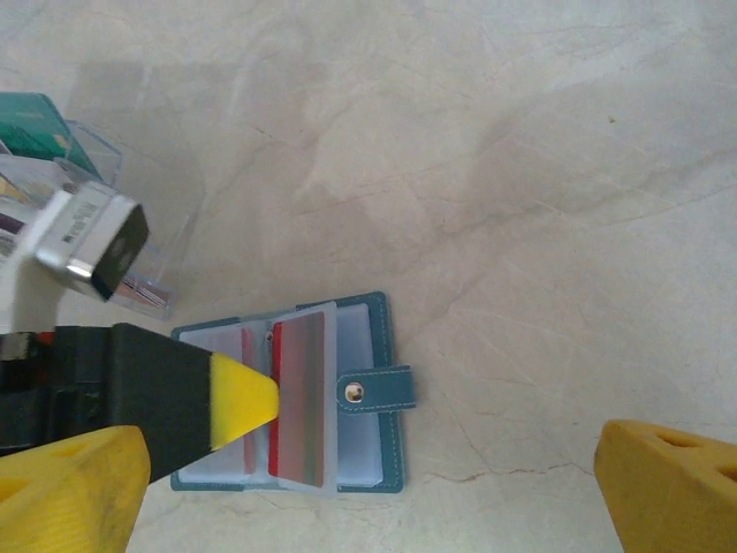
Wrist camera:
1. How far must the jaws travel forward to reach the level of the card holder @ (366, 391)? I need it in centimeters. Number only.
11.3
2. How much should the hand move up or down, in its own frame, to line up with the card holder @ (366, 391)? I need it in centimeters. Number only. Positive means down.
8.0
